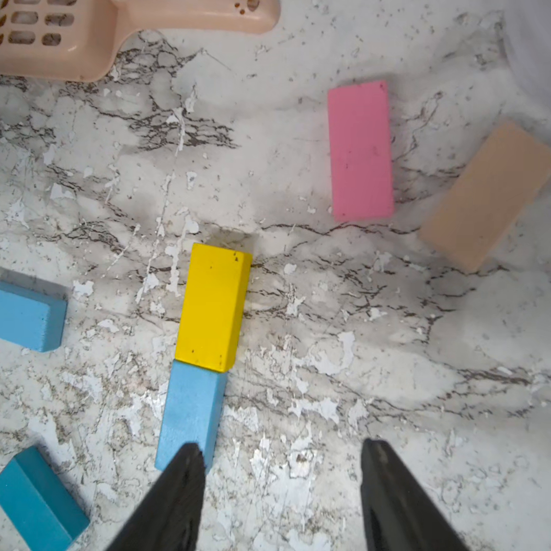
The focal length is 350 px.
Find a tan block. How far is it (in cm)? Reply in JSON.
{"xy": [507, 172], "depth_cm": 15.8}
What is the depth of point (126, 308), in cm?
21.5
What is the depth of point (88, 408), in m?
0.221
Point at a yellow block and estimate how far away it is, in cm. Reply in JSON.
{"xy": [218, 268], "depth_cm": 18.6}
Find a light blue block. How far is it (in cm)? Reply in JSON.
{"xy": [16, 313], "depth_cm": 21.5}
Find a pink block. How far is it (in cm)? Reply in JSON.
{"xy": [357, 104], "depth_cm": 17.1}
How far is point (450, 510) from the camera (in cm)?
17.5
